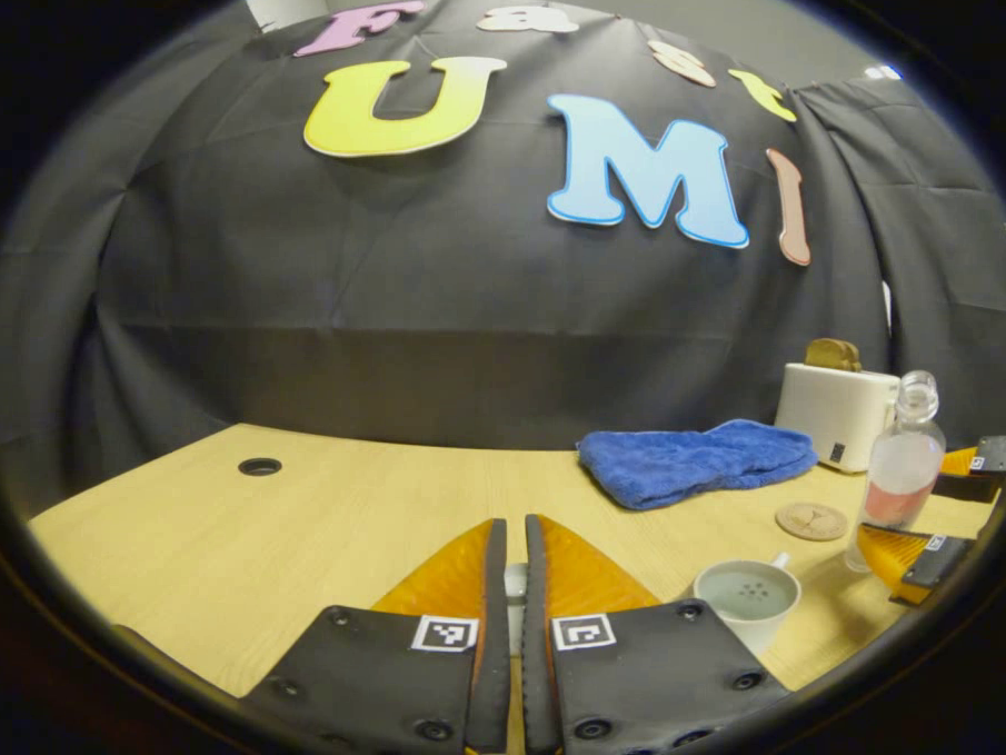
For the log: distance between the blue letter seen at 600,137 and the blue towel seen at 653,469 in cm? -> 59.8
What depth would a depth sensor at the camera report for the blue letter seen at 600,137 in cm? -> 48.1
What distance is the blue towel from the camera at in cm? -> 36.5
